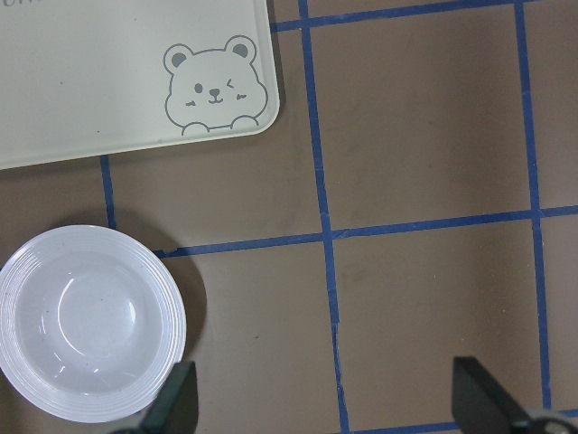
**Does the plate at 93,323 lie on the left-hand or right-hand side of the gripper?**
Left.

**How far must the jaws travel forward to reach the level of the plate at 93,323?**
About 12.7 in.

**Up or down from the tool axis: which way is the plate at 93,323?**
Down.

